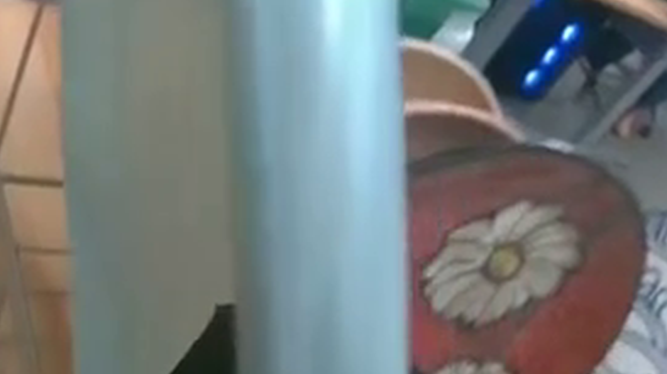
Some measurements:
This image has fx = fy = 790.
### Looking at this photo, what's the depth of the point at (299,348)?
0.062 m.

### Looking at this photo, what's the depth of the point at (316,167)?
0.064 m.

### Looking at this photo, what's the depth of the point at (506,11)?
2.885 m.

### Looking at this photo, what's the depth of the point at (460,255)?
0.290 m.

